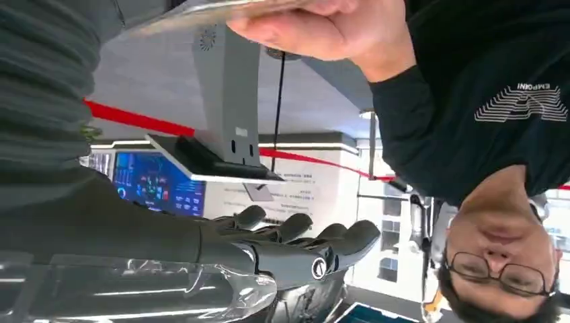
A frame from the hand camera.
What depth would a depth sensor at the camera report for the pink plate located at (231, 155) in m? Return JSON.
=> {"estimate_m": null}
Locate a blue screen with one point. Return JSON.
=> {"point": [158, 185]}
